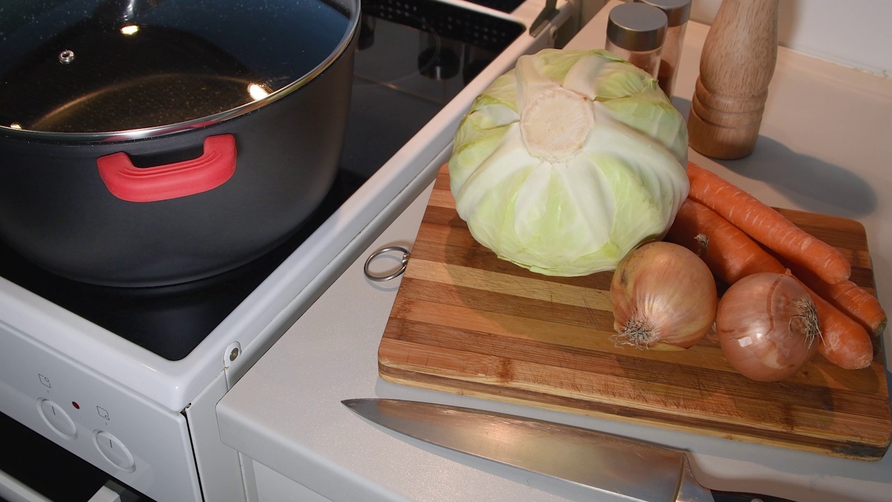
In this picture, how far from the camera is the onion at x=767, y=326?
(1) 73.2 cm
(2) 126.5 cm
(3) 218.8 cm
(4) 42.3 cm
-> (1) 73.2 cm
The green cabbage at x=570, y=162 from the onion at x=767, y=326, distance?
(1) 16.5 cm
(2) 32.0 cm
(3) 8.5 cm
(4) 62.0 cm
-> (1) 16.5 cm
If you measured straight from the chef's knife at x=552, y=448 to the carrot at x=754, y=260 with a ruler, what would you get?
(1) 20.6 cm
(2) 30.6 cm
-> (1) 20.6 cm
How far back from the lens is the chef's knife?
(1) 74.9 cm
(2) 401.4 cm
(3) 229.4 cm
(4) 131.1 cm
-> (1) 74.9 cm
